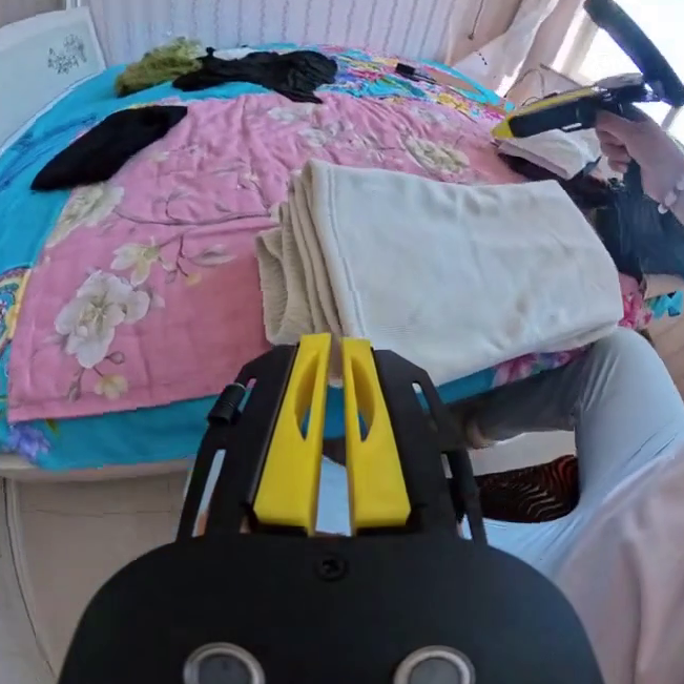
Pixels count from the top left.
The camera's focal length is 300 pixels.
how about the spot at pixel (x=290, y=154), is it farther than 100 centimeters from the camera
No.
For this image, determine the depth of the spot at pixel (x=396, y=97). Roughly is fine.
Approximately 76 centimeters.
Compute the depth of the spot at pixel (x=204, y=180) in camera coordinates. Roughly is fine.
Approximately 39 centimeters.
Estimate depth: the spot at pixel (x=165, y=402). Roughly is fine.
Approximately 27 centimeters.
